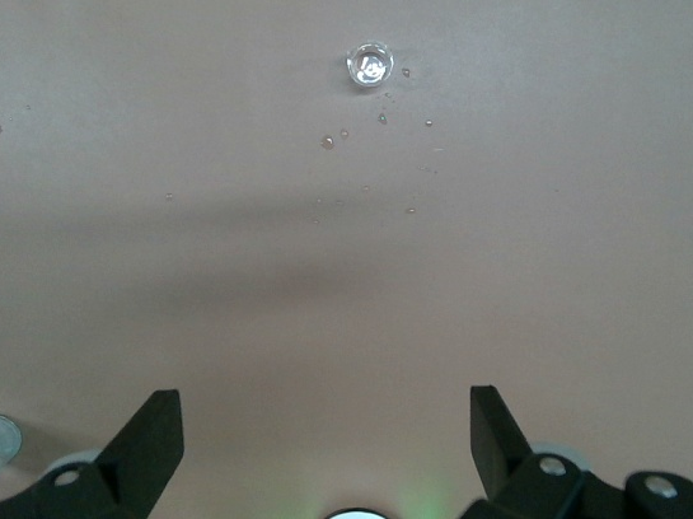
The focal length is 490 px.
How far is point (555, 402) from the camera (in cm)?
68.0
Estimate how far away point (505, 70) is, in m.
0.597
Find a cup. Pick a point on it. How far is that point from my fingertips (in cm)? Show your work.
Where the fingertips would meet: pixel (327, 394), depth ≈ 16.4 cm
Cup: pixel (369, 64), depth ≈ 59.9 cm
Ahead = object depth - fingertip depth = 59.9 - 16.4 = 43.5 cm
Right of the fingertips ≈ 2.2 cm
Down from the fingertips ≈ -24.4 cm
Total distance = √(ahead² + right² + down²) = √(43.5² + 2.2² + (-24.4)²) = 49.9 cm
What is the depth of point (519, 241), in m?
0.637
